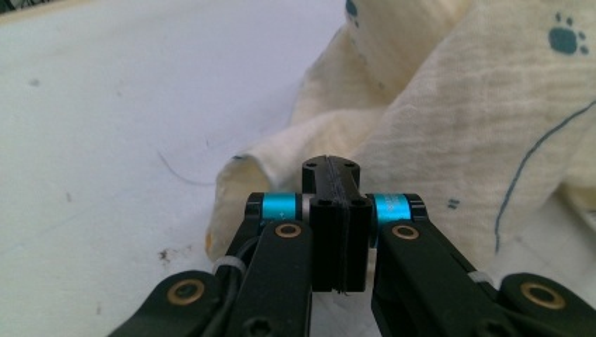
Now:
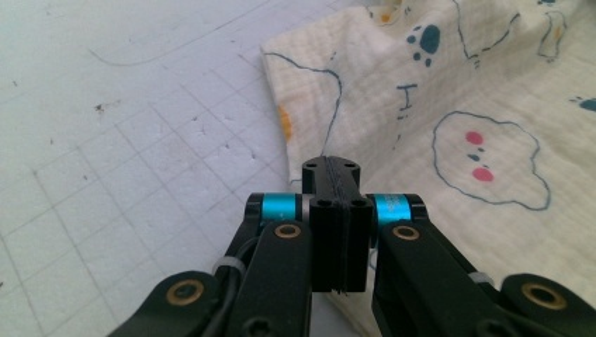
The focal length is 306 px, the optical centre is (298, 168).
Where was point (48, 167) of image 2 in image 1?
out of view
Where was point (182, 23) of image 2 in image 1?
[272, 123]
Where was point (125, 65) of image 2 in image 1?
[201, 183]
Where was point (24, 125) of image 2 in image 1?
[69, 271]
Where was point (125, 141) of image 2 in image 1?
hidden
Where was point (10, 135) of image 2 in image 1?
[49, 288]
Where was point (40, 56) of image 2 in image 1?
[102, 156]
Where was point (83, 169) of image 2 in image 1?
out of view
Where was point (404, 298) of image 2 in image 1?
on the gripper
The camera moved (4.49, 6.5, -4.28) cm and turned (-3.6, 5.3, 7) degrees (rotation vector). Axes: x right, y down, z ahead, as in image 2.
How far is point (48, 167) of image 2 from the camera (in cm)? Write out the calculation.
Match in image 1: out of view, so can't triangulate
Depth: about 13.8 cm
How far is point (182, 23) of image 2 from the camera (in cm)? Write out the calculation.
Match in image 1: (272, 123)
Lens distortion: small
Corrected for the turn = (272, 123) rotated by (3.6, -5.3, -7) degrees = (236, 108)
Parallax in y = 108 - 23 = 85 px
Pixels from centre = 108 - 168 = -60 px
Depth = (focal length * move down - pixels from centre * move ahead) / parallax = (306 * 6.5 - (-60) * (-4.28)) / 85 = (1989 - 256.8) / 85 = 1732.2 / 85 = 20.4 cm
